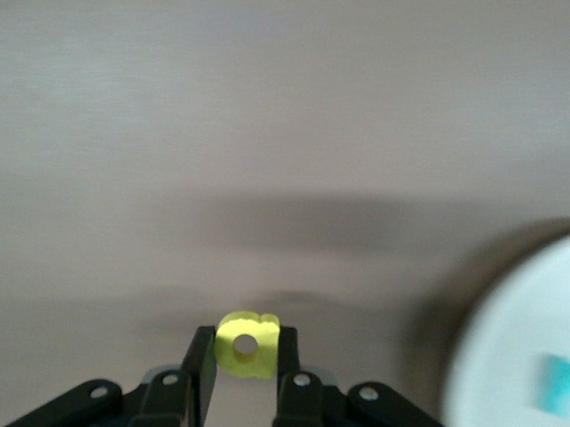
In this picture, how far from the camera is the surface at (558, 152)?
About 21.5 centimeters.
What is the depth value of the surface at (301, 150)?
About 20.5 centimeters.
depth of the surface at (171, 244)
About 20.7 centimeters.
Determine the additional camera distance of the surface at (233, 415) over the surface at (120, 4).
About 3.9 centimeters.
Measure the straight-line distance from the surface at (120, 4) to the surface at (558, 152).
About 24.1 centimeters.
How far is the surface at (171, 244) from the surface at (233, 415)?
About 10.7 centimeters.
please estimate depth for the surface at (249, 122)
About 20.1 centimeters.
